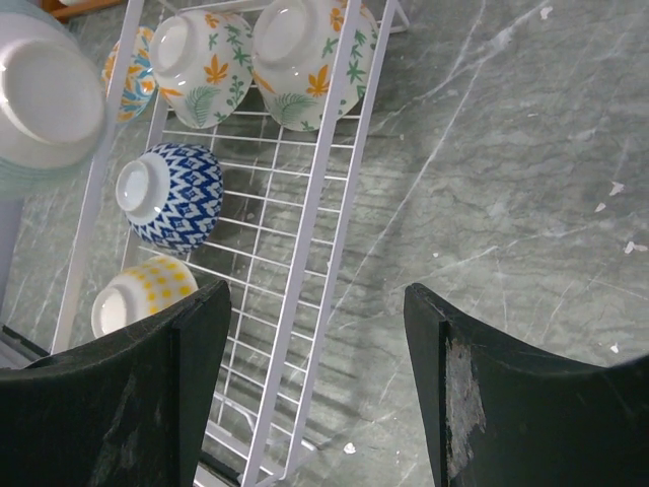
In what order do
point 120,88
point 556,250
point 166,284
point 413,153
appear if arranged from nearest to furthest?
point 556,250 < point 413,153 < point 166,284 < point 120,88

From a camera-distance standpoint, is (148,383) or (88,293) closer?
(148,383)

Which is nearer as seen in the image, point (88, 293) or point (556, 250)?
point (556, 250)

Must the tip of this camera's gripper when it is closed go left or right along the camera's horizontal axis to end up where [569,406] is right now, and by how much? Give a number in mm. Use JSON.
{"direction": "right", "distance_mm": 33}

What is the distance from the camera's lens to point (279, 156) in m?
0.414

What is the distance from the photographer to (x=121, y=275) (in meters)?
0.376

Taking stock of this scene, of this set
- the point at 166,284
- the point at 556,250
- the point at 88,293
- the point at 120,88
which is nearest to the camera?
the point at 556,250

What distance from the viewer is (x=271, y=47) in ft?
1.010

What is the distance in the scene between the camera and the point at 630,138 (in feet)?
0.879

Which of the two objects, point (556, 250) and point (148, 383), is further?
point (556, 250)

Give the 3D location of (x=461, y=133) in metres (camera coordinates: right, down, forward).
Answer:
(0.106, -0.087, 0.324)

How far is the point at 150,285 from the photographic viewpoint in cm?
36.7

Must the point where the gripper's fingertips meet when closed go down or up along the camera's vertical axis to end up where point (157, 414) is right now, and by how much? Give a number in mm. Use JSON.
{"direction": "down", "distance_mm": 21}

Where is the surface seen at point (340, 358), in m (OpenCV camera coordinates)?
(0.007, 0.105, 0.354)

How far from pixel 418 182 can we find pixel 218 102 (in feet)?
0.680

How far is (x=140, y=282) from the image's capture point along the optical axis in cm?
36.7

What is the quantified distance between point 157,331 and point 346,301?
27.3cm

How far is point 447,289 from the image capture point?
315mm

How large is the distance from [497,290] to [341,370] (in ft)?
0.491

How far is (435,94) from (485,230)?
0.125 metres

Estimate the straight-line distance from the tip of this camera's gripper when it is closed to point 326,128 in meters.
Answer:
0.148

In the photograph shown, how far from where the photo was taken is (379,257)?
34.7 cm

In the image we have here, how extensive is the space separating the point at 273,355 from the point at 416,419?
0.443 feet

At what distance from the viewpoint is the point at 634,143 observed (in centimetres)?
26.7

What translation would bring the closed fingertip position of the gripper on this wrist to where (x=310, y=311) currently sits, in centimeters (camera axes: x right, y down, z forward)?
(-1.7, 4.9, 22.2)

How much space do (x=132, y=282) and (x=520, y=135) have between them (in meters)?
0.356

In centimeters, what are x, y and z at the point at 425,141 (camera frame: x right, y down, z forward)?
(7.9, -8.4, 33.9)
